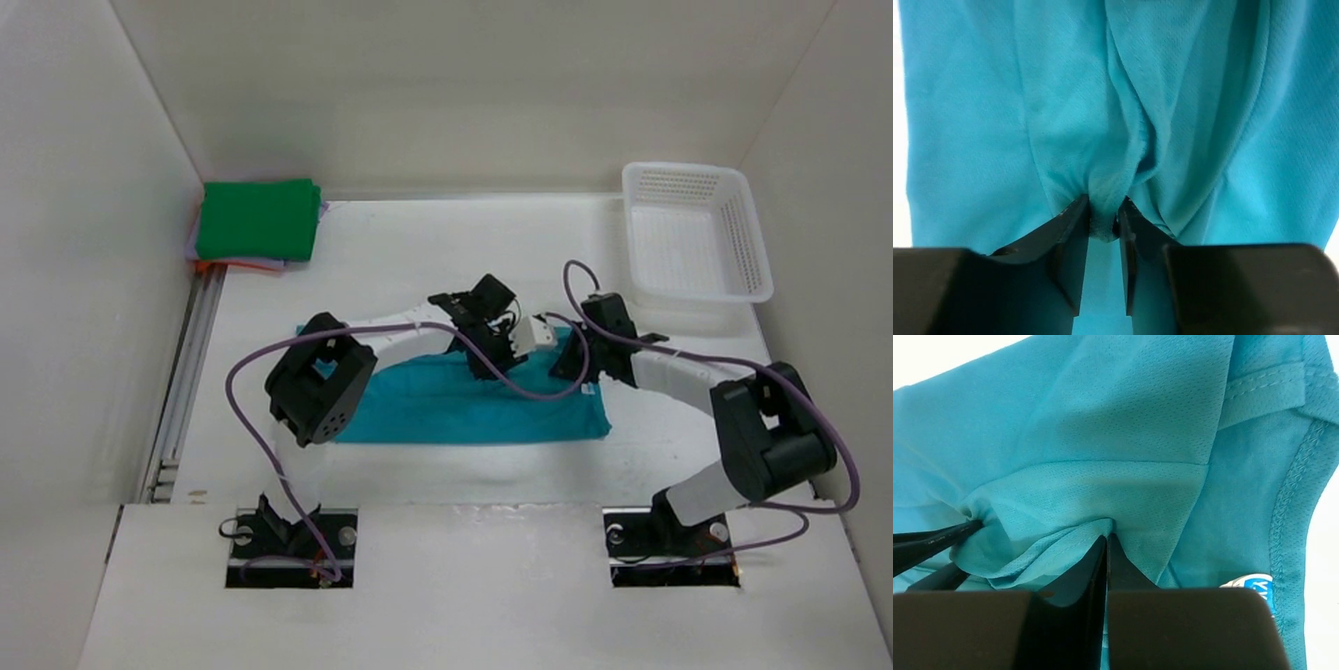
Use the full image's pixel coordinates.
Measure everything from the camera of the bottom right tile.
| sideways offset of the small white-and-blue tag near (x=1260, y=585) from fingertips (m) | 0.071 to the right |
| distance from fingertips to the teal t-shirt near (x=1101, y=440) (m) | 0.055 |
